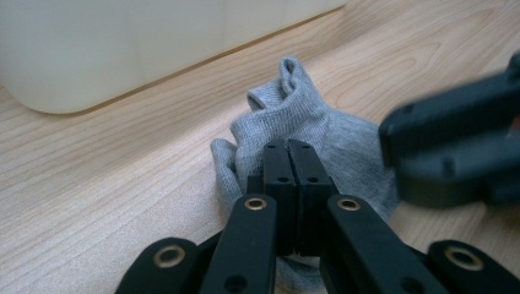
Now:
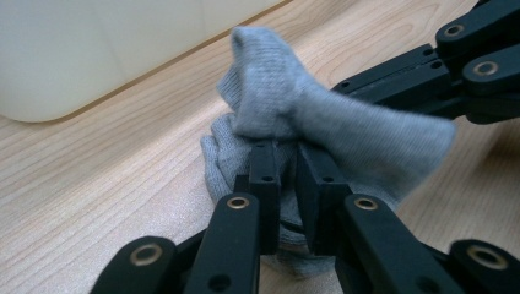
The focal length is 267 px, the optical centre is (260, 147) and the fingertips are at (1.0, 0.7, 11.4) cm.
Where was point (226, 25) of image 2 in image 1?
[244, 39]
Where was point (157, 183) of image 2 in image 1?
[168, 185]
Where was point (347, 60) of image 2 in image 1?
[354, 86]
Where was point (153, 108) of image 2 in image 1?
[168, 112]
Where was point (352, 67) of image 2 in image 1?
[358, 94]
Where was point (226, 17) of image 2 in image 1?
[245, 32]
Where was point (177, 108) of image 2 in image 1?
[191, 114]
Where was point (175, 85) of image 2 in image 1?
[191, 92]
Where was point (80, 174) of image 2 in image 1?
[93, 169]
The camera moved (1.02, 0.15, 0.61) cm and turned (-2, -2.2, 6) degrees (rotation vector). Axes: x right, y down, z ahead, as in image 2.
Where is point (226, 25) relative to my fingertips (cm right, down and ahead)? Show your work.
Same point in image 1: (244, 39)
Lens distortion: small
Without the rotation = (244, 39) rotated by (2, 2.2, -6) degrees = (242, 30)
Disparity in x = 242 - 226 = 16 px
Pixels from centre = 242 - 260 = -18 px
Depth = (focal length * move right - pixels from centre * move ahead) / disparity = (267 * 1.02 - (-18) * 0.61) / 16 = (272.34 - (-10.98)) / 16 = 283.32 / 16 = 17.7 cm
Right of the camera = (x - centre x) * depth / focal length = (226 - 260) * 17.7 / 267 = -2.3 cm
Down from the camera = (y - centre y) * depth / focal length = (25 - 147) * 17.7 / 267 = -8.1 cm
From the fingertips = (right, down, depth) - fingertips = (-2.3, -8.1, 17.7) - (1.0, 0.7, 11.4) = (-3.3, -8.8, 6.3) cm
Would closing now pinch that exact spot? no
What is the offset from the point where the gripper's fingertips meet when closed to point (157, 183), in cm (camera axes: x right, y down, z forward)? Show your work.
Same point in image 1: (168, 185)
Lens distortion: small
Without the rotation = (168, 185) rotated by (2, 2.2, -6) degrees = (184, 184)
Disparity in x = 184 - 157 = 27 px
Pixels from centre = 184 - 260 = -76 px
Depth = (focal length * move right - pixels from centre * move ahead) / disparity = (267 * 1.02 - (-76) * 0.61) / 27 = (272.34 - (-46.36)) / 27 = 318.7 / 27 = 11.8 cm
Right of the camera = (x - centre x) * depth / focal length = (157 - 260) * 11.8 / 267 = -4.6 cm
Down from the camera = (y - centre y) * depth / focal length = (183 - 147) * 11.8 / 267 = 1.6 cm
From the fingertips = (right, down, depth) - fingertips = (-4.6, 1.6, 11.8) - (1.0, 0.7, 11.4) = (-5.6, 0.9, 0.4) cm
Would closing now pinch that exact spot? no
